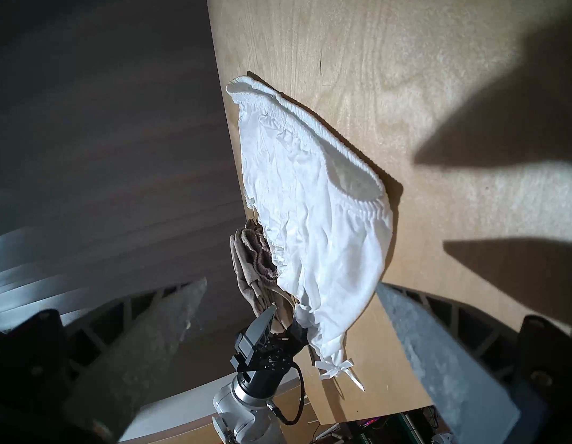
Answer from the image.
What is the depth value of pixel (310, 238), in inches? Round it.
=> ~10 in
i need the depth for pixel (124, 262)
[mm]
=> ~1477 mm
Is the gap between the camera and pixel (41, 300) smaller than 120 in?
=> yes
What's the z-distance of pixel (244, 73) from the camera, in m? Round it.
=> ~0.33 m
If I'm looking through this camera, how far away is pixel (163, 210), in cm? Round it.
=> ~133 cm
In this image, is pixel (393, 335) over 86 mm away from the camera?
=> yes
